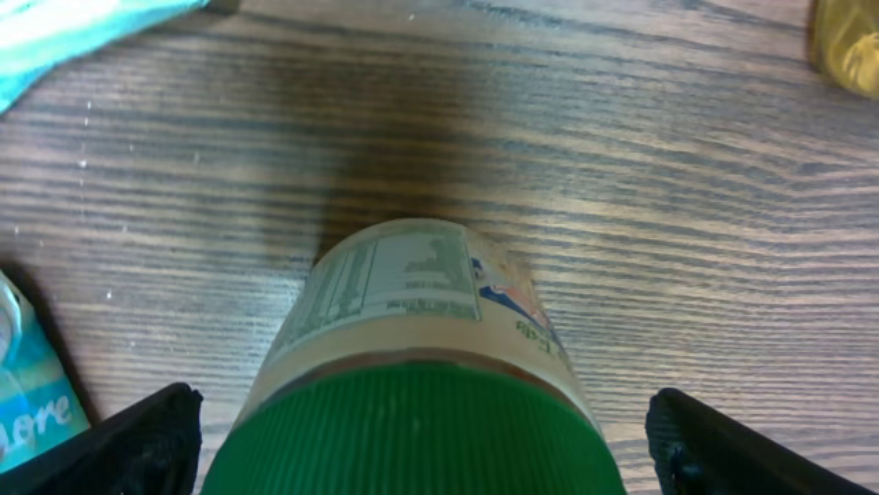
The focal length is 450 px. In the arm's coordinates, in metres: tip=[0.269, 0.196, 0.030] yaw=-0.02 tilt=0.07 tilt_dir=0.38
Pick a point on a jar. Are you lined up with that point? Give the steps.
Jar: at (412, 297)
Where the gripper would land: (427, 314)
Offset right in the image ≈ -0.004 m
Offset up in the image ≈ 0.030 m
Image right, in the arm's axes = (cos(yaw), sin(yaw)) = (cos(-0.02), sin(-0.02)) = (1.000, -0.020)
Image up, in the arm's axes = (-sin(yaw), cos(yaw)) = (0.020, 1.000)
Move = offset right × image right + offset up × image up = -0.004 × (1.000, -0.020) + 0.030 × (0.020, 1.000) = (-0.003, 0.030) m
Target = tip + move = (0.269, 0.196) + (-0.003, 0.030) = (0.266, 0.226) m
Length of the move = √((-0.003)² + 0.030²) = 0.030 m
Lined up (within 0.02 m)? 0.030 ≥ 0.02, so no
